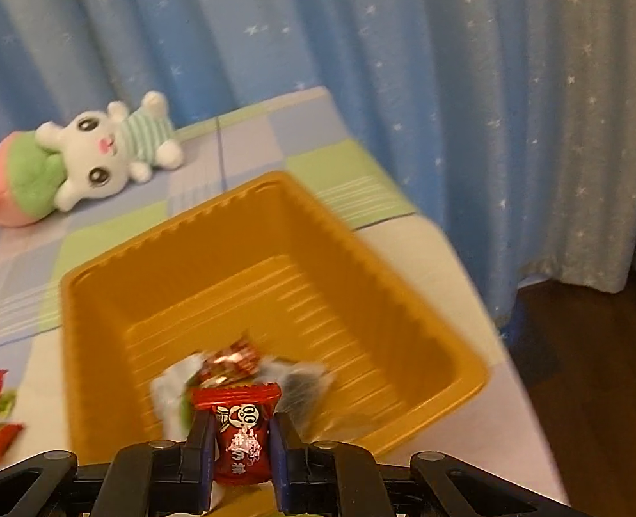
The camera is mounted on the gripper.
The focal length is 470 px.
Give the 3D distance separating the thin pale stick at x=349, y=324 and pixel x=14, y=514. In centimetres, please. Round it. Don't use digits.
not in the image
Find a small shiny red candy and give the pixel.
x=240, y=430
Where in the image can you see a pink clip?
no pink clip visible
